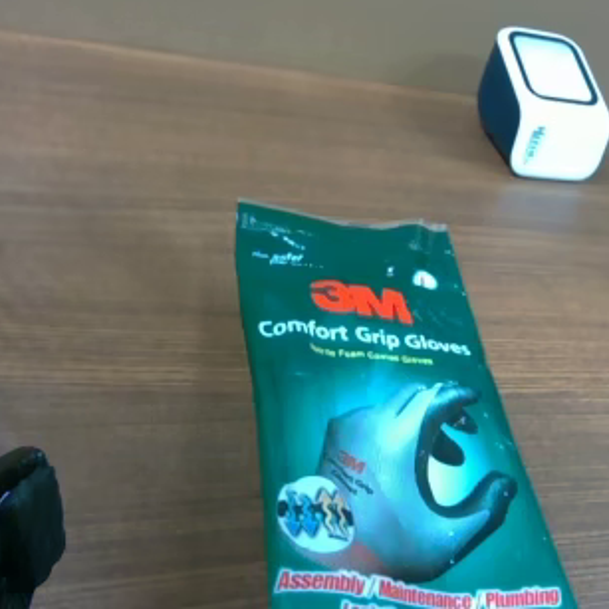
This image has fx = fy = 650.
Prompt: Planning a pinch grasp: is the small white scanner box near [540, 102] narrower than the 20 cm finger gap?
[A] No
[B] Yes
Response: [B] Yes

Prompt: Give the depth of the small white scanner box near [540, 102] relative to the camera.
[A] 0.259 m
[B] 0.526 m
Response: [B] 0.526 m

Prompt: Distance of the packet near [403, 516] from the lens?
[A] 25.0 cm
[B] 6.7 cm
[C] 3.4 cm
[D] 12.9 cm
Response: [A] 25.0 cm

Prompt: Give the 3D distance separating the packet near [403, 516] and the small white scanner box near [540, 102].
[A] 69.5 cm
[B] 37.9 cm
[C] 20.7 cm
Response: [B] 37.9 cm

